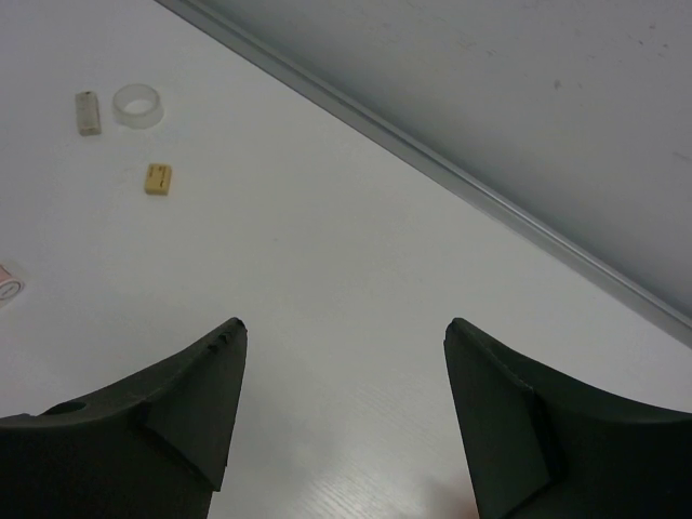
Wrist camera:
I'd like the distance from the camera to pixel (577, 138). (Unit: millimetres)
Maybe 450mm.
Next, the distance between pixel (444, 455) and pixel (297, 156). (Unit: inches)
roughly 14.1in
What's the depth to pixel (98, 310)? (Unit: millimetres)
Somewhere near 397mm.
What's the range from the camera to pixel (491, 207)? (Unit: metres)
Close to 0.531m.
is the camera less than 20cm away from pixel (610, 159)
No
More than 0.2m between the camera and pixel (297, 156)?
Yes
